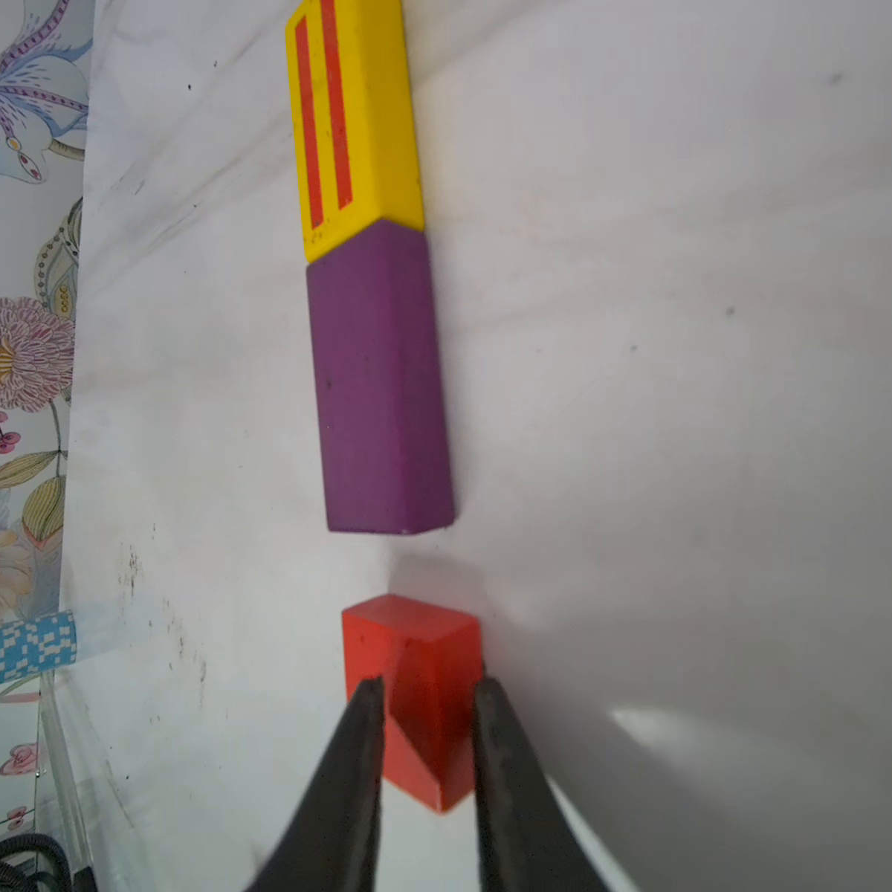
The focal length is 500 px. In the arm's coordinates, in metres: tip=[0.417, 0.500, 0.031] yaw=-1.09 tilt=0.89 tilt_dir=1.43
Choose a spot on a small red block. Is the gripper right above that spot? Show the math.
Small red block: pixel (420, 658)
Going straight down, the gripper lands at: (425, 712)
Offset right in the picture ≈ 0.002 m
Offset up in the picture ≈ 0.010 m
Picture right, in the arm's axes = (cos(yaw), sin(yaw)) = (cos(-1.09), sin(-1.09)) = (0.462, -0.887)
Picture up, in the arm's axes = (-sin(yaw), cos(yaw)) = (0.887, 0.462)
Move = offset right * picture right + offset up * picture up = 0.002 * (0.462, -0.887) + 0.010 * (0.887, 0.462) = (0.010, 0.003) m
Goal = tip + move = (0.417, 0.500) + (0.010, 0.003) = (0.427, 0.503) m
Length of the move = sqrt(0.010^2 + 0.003^2) = 0.010 m
Lined up (within 0.02 m)? 0.010 < 0.02, so yes
